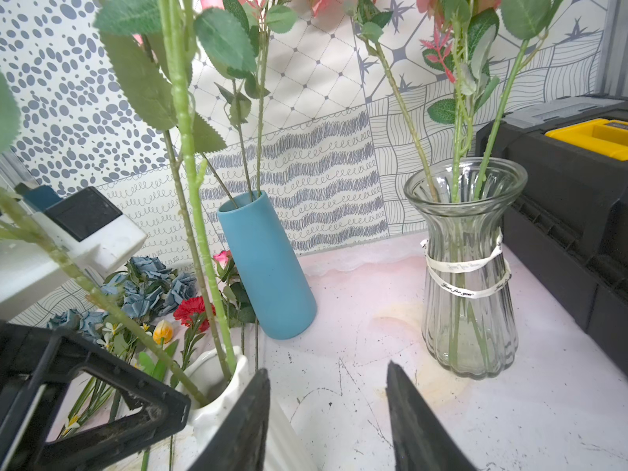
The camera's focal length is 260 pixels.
What's the difference between how far the scuffed pink table @ (358, 326) is and how far the spot at pixel (177, 59) is from the camera (inches)? Just the number.
11.1

Depth-wise, which is further back, the black toolbox @ (604, 212) or the spot at pixel (381, 417)?
spot at pixel (381, 417)

Please tell me the depth of the spot at pixel (172, 343) as seen from the camera. Give it in inches. Just the number.
19.7

hey which is further back, the spot at pixel (554, 364) or the spot at pixel (28, 444)
spot at pixel (554, 364)

Could you estimate how far the spot at pixel (484, 205) is from the camera (inches)? Just the number.
7.5

